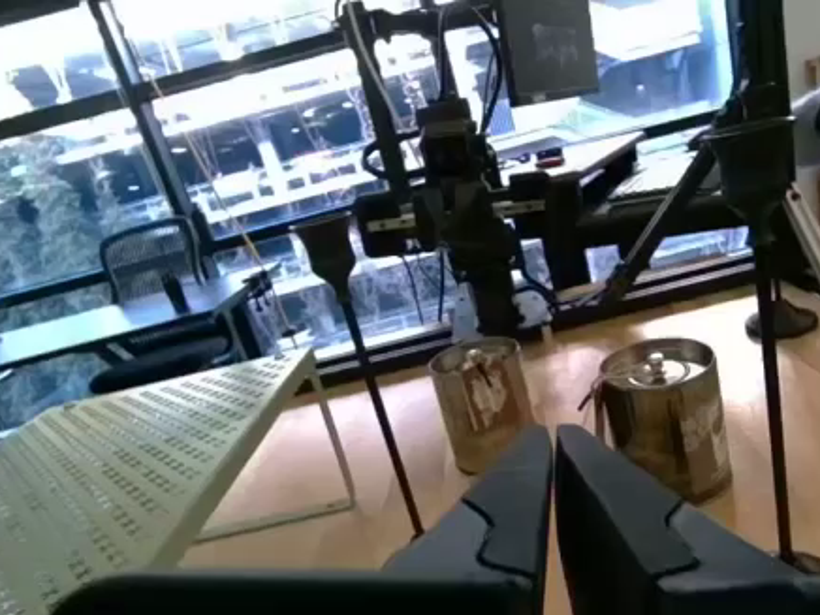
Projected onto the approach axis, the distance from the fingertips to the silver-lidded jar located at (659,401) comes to 0.240 meters.
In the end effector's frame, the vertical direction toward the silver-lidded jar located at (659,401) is down.
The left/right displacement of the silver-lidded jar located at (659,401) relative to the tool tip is 0.091 meters right.
